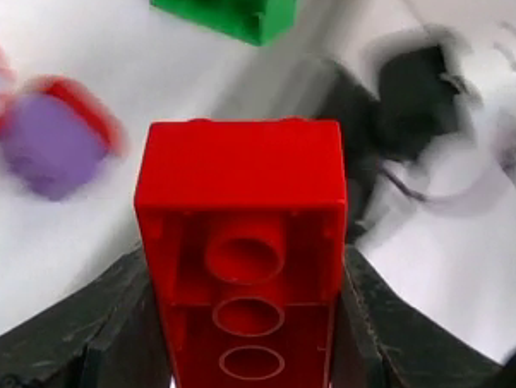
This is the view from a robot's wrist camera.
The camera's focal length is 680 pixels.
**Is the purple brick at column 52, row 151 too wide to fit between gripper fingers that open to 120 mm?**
no

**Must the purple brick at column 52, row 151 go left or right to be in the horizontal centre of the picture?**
right

